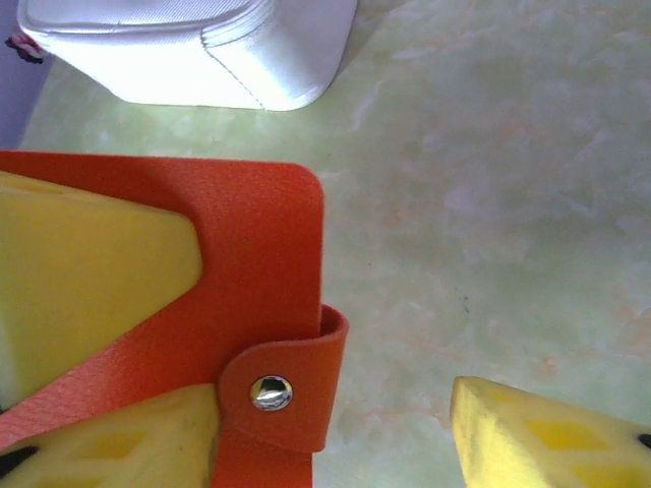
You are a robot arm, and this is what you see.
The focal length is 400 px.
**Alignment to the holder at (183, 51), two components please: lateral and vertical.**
9.5 centimetres to the left; 7.9 centimetres up

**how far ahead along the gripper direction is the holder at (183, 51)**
Approximately 21.2 centimetres

